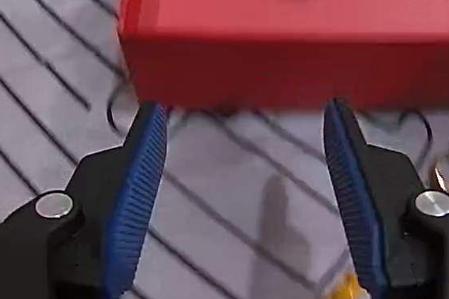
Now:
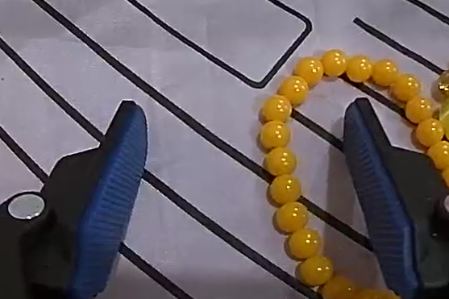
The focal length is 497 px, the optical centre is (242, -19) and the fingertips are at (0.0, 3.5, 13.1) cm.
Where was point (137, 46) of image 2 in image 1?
[195, 237]
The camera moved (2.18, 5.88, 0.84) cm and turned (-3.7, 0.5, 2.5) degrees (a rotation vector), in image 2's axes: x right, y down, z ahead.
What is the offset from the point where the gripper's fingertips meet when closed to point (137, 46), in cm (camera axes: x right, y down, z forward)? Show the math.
Match in image 1: (195, 237)
Lens distortion: too large to triangulate
Depth ≈ 13.9 cm
Right of the camera = (x − centre x) × depth ÷ focal length = (137 − 242) × 13.9 ÷ 497 = -2.9 cm
Down from the camera = (y − centre y) × depth ÷ focal length = (46 − (-19)) × 13.9 ÷ 497 = 1.8 cm
Offset = (right, down, depth) − fingertips = (-2.9, 1.8, 13.9) − (0.0, 3.5, 13.1) = (-2.9, -1.7, 0.8) cm
If I closed now, would that point be between the fingertips? maybe
